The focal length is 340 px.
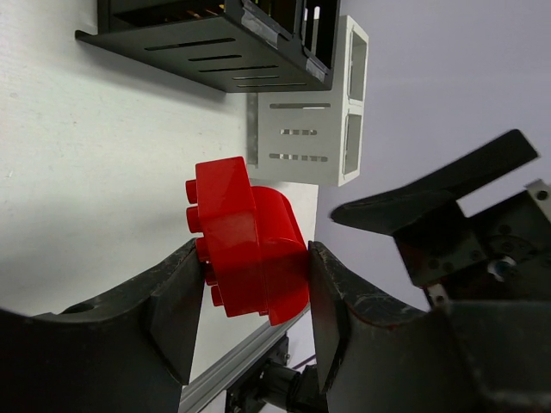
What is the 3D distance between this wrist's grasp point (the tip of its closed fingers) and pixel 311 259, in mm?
30

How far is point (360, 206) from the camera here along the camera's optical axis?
19.3cm

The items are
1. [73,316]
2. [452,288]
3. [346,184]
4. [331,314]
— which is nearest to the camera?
[73,316]

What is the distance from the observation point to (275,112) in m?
0.42

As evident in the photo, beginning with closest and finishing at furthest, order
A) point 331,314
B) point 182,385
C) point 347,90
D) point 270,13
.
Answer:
point 331,314, point 182,385, point 270,13, point 347,90

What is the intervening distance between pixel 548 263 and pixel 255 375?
0.47 metres

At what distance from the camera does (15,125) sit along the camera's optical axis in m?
0.21

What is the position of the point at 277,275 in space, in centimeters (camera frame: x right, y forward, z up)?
(0.3, 13.4, -2.6)

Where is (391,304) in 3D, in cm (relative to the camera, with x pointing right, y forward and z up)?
(2.8, 7.8, -2.2)

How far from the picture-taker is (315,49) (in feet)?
1.10

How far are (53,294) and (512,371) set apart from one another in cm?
28.6

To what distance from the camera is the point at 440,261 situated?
0.721 ft

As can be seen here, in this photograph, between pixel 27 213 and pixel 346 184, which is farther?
pixel 346 184

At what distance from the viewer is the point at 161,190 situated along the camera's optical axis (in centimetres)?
32.9

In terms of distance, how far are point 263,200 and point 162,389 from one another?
77 millimetres

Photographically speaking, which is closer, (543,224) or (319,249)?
(319,249)

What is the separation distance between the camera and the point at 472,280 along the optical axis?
217 millimetres

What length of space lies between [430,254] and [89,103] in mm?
268

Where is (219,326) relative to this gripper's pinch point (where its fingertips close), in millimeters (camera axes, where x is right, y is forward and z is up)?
(-61, 301, -139)

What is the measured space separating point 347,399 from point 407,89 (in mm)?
719

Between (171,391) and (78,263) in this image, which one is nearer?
(171,391)

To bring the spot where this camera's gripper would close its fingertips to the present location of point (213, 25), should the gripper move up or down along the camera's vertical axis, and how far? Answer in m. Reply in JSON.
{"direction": "up", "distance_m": 0.123}

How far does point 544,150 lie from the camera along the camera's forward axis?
597 mm

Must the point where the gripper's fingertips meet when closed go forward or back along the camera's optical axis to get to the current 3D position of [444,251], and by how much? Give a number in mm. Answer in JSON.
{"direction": "forward", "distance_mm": 70}

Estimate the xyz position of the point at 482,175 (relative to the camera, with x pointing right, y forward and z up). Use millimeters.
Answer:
(124, 195, 20)

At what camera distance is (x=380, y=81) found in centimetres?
70.3

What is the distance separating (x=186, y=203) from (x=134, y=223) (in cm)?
6.9
